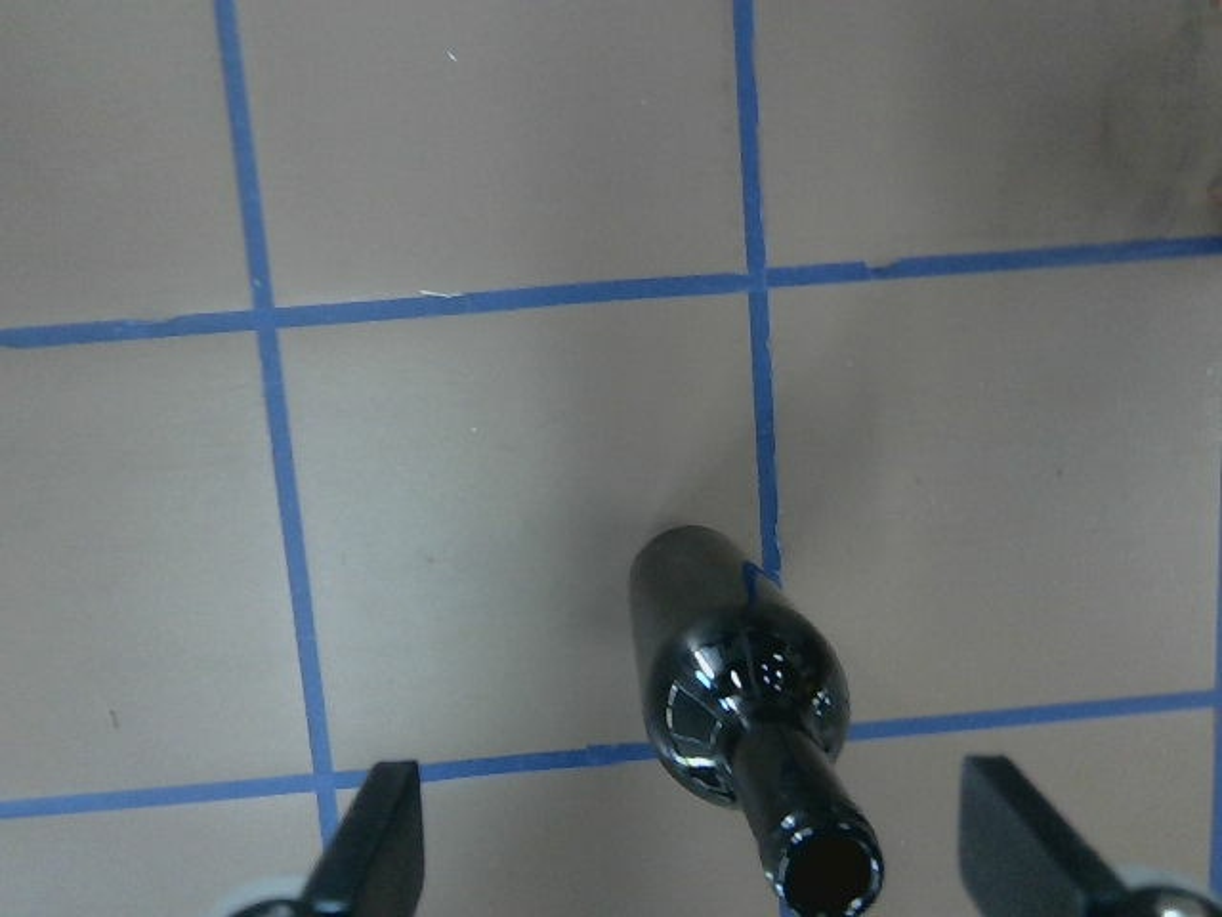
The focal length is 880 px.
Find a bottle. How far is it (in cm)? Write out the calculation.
Pixel: (745, 692)
Edge pixels: (653, 744), (846, 705)
Apparent size = √((846 - 653)² + (744 - 705)²) = 197 px
Real size ≈ 6.7 cm
Depth = focal length × real size / apparent size = 880 × 6.7 / 197 = 29.9 cm
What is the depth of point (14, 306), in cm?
42.1
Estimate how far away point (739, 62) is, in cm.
42.0
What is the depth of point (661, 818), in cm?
47.1
